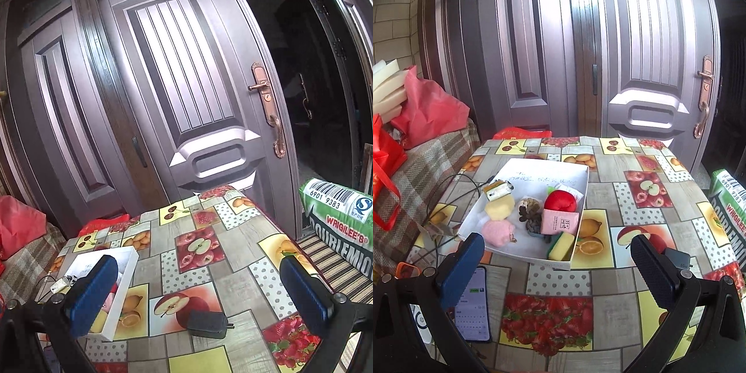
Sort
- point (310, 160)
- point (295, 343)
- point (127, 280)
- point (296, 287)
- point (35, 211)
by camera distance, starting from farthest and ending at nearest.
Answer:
point (310, 160), point (35, 211), point (127, 280), point (295, 343), point (296, 287)

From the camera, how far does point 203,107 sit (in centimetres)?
92.9

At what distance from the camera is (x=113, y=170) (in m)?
0.997

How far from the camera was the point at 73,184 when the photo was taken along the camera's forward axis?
1.011 m

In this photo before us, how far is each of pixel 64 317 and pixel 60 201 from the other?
3.735ft

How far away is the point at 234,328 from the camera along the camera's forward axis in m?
0.268

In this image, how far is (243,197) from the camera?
0.676m

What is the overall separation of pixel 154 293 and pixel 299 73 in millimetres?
2228

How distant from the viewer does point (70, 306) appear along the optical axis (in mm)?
59

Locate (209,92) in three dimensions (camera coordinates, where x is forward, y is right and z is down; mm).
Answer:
(904, 109, -484)

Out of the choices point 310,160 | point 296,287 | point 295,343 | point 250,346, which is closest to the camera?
point 296,287

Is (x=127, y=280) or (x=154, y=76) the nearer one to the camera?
(x=127, y=280)

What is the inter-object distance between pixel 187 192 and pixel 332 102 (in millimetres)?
1517

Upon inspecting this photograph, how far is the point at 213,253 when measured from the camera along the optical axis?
480mm

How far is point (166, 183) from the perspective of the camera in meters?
1.047

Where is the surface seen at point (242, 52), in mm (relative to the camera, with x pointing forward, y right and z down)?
(823, 286, -729)

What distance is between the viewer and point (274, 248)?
15.71 inches

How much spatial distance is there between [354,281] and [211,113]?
37.25 inches

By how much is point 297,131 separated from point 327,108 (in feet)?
3.379

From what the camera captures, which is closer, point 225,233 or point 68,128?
point 225,233

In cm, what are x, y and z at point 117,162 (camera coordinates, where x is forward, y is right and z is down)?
(97.2, -36.1, -13.0)

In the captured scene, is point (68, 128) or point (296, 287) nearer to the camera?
point (296, 287)

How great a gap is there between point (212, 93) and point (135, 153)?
0.489m
